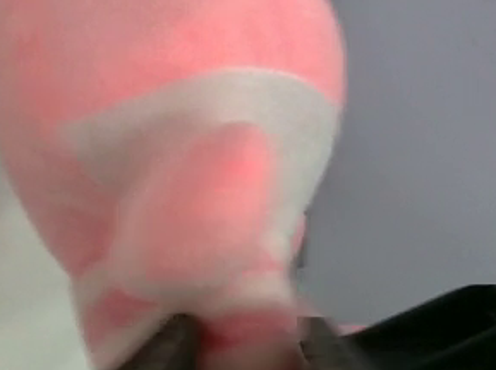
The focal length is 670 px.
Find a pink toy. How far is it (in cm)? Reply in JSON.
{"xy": [160, 47], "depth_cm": 12.8}
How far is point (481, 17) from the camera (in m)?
0.549
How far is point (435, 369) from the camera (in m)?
0.170
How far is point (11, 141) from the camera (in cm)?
13.6
